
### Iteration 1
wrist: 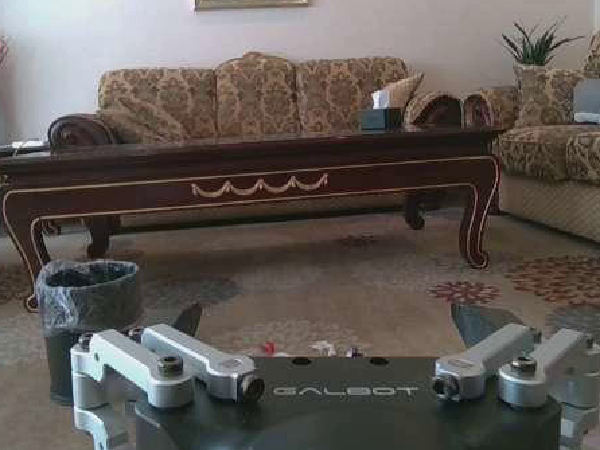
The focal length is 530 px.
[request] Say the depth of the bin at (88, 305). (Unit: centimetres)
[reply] 110 cm

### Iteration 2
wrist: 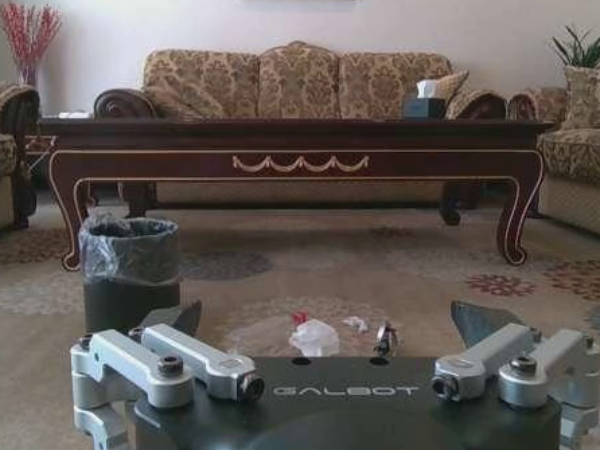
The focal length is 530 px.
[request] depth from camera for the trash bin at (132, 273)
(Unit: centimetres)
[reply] 112 cm
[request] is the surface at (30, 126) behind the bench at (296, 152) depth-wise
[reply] yep

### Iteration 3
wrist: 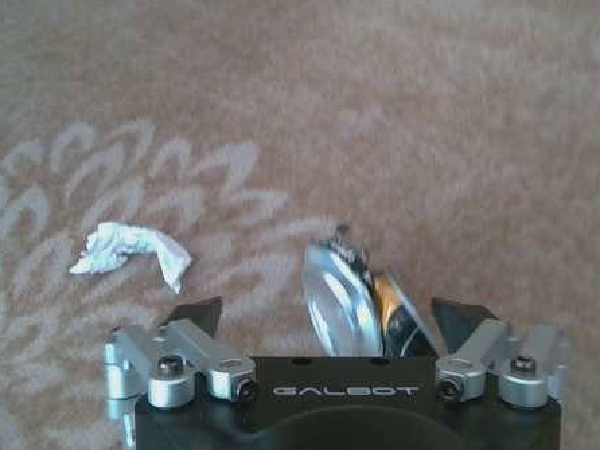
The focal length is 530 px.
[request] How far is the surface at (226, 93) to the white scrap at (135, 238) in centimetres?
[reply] 16 cm
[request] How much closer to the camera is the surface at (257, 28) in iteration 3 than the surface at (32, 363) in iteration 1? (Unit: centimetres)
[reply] 89 cm
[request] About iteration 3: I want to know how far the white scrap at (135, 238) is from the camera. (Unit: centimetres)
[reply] 33 cm
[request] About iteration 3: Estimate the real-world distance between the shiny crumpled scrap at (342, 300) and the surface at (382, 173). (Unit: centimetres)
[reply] 13 cm
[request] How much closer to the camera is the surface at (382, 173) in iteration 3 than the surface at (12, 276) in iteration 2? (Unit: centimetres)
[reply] 138 cm
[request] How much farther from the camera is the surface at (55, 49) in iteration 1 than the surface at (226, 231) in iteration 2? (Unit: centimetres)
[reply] 110 cm
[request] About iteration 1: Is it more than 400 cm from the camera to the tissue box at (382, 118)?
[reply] nope
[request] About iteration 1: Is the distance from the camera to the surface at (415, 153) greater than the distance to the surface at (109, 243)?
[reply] nope
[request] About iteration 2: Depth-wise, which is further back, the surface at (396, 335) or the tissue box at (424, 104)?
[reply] the tissue box at (424, 104)
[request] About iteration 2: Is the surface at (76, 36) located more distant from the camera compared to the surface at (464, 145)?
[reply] yep
